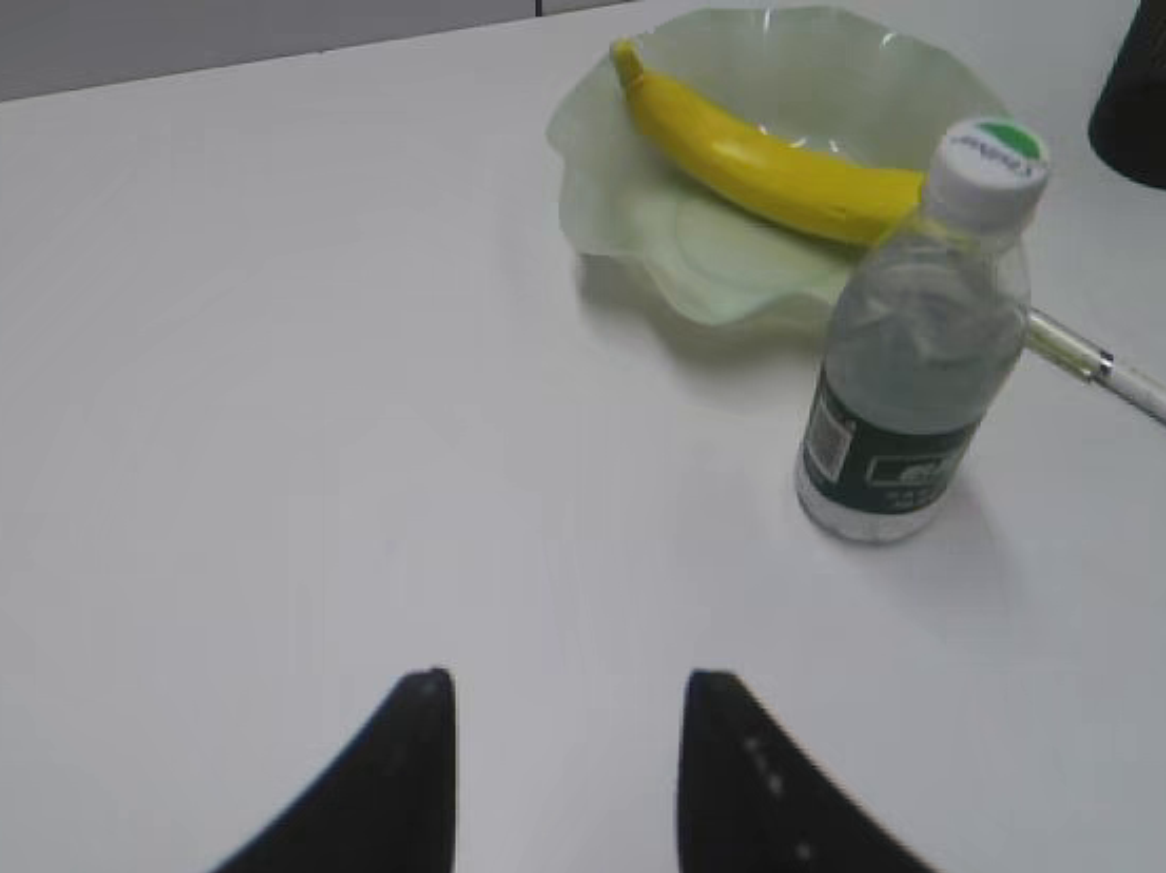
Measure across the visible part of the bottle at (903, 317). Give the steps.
Actual size ≈ 5.7 cm
Edge pixels: (847, 287), (1007, 372)
Size in pixels = √((1007 - 847)² + (372 - 287)²) = 181 px
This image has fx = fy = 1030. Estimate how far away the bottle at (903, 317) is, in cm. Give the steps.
Depth = focal length · actual size / size in pixels = 1030 · 5.7 / 181 = 32.4 cm
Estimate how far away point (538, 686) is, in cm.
38.6
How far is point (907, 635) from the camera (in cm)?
38.9
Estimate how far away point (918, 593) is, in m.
0.399
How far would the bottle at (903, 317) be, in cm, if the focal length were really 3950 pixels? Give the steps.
Depth = focal length · actual size / size in pixels = 3950 · 5.7 / 181 = 124.4 cm
